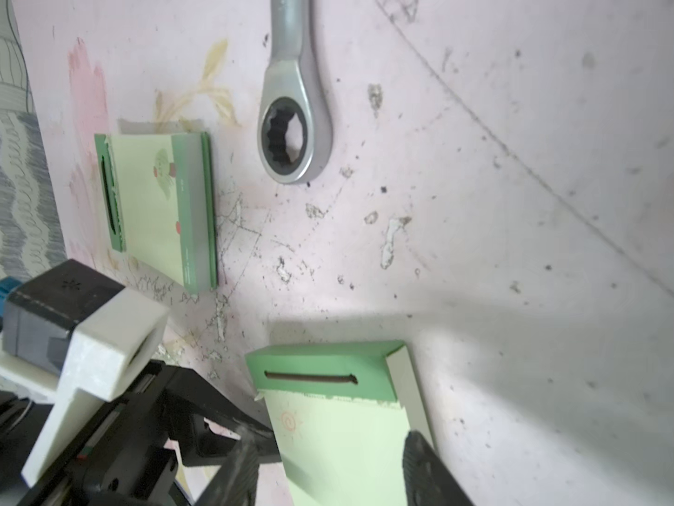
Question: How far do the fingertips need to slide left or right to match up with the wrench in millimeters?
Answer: left: 15

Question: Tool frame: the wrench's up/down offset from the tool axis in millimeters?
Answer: up: 94

